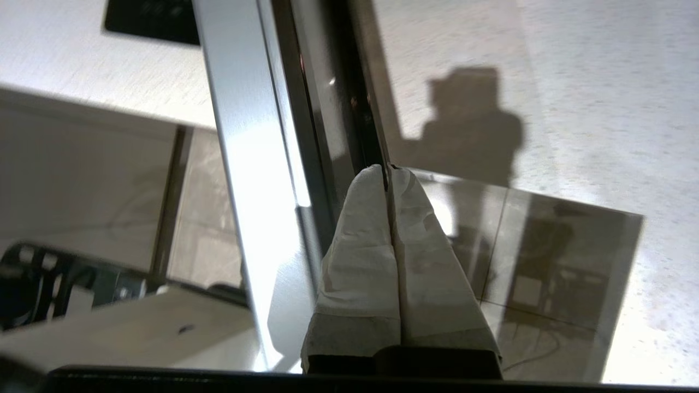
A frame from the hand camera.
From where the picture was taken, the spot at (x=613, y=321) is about 354 mm away.
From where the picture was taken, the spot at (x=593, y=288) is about 356 mm away.
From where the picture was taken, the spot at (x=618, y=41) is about 330 mm away.
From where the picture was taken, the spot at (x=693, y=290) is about 330 mm away.
